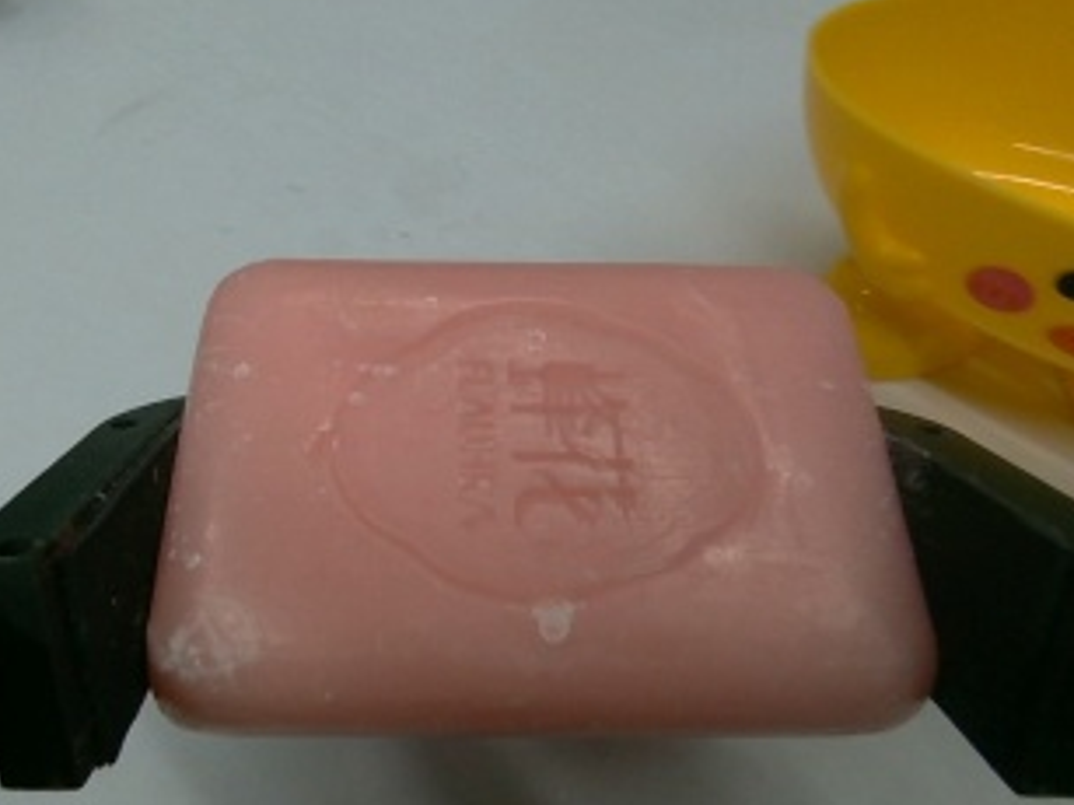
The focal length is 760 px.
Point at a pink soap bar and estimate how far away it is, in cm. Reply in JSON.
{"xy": [537, 523], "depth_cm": 7.2}
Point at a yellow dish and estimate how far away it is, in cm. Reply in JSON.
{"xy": [998, 106], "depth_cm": 15.3}
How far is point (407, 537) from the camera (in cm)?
7.1
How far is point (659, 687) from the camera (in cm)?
6.7
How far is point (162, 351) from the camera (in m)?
0.18
